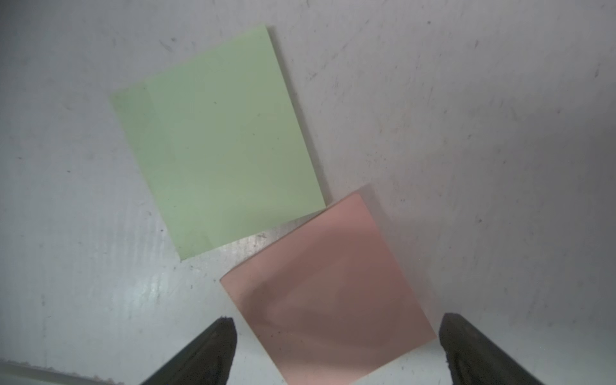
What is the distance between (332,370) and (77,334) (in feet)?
0.44

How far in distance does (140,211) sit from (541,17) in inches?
7.60

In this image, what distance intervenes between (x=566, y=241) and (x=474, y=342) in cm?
7.8

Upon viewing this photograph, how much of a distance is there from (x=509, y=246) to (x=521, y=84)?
6.8 centimetres

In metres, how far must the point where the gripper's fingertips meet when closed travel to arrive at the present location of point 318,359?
0.03

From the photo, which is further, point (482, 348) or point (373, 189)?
point (373, 189)

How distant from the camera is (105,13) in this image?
91mm

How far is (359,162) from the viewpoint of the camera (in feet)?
0.32

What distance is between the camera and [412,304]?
101 mm

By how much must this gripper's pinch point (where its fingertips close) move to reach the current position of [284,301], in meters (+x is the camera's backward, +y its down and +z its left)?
(-0.008, -0.005, 0.020)

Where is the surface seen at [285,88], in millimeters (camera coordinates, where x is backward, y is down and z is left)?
(-94, -45, 13)

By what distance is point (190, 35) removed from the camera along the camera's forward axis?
0.09 m

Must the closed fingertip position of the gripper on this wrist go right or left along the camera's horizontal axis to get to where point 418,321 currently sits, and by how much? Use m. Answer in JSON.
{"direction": "right", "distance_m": 0.043}

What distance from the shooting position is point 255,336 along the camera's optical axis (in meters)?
0.10

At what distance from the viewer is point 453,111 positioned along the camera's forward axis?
0.09 meters

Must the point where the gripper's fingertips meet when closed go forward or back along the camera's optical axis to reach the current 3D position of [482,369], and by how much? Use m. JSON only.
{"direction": "back", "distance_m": 0.032}

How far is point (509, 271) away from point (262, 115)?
0.14m

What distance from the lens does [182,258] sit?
0.345 feet

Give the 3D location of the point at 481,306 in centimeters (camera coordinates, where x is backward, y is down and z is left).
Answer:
(-10.7, 5.0, -8.2)

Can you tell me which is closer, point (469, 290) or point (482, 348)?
point (482, 348)

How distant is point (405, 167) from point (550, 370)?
0.412 ft

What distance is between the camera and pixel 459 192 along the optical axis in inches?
3.91

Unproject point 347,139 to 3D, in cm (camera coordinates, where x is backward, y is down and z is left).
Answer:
(-9.7, -2.5, -1.4)

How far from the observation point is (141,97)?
0.312ft
